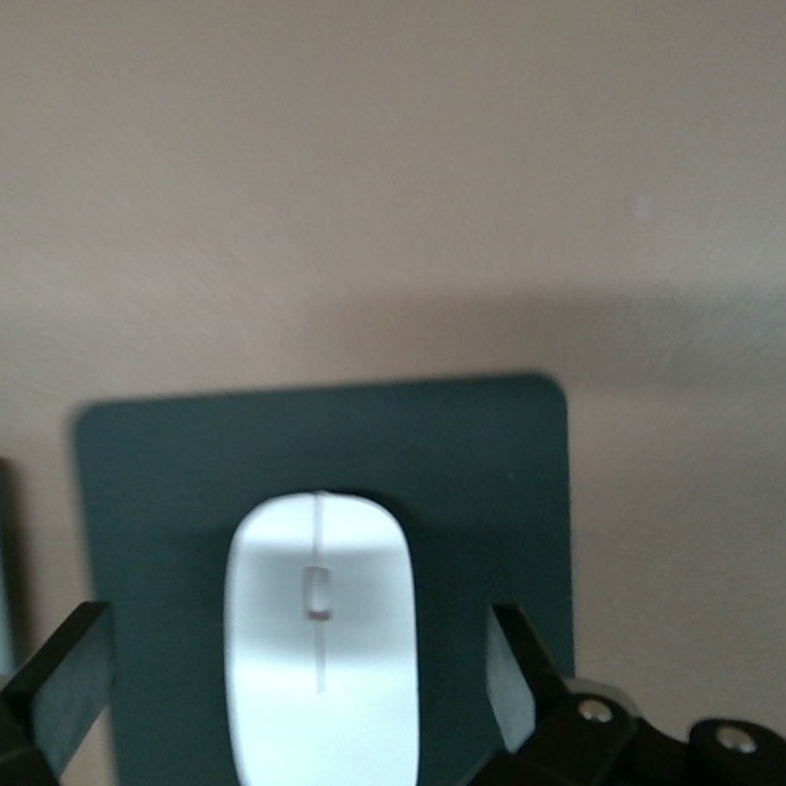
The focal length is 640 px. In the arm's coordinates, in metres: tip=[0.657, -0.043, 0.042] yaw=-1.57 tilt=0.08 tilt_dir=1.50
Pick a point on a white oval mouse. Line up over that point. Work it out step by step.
White oval mouse: pixel (318, 654)
Spot straight below the gripper: (315, 593)
Gap right in the picture ≈ 0.000 m
Gap up in the picture ≈ -0.020 m
Picture right, in the arm's axes = (cos(yaw), sin(yaw)) = (cos(-1.57), sin(-1.57)) = (0.001, -1.000)
Picture up, in the arm's axes = (-sin(yaw), cos(yaw)) = (1.000, 0.001)
Move = gap right × picture right + gap up × picture up = 0.000 × (0.001, -1.000) + (-0.020) × (1.000, 0.001) = (-0.020, 0.000) m
Target = tip + move = (0.657, -0.043) + (-0.020, 0.000) = (0.637, -0.043) m
Distance to move = √((-0.020)² + 0.000²) = 0.02000 m
Lined up before moving (within 0.02 m)? 0.02000 ≥ 0.02, so no
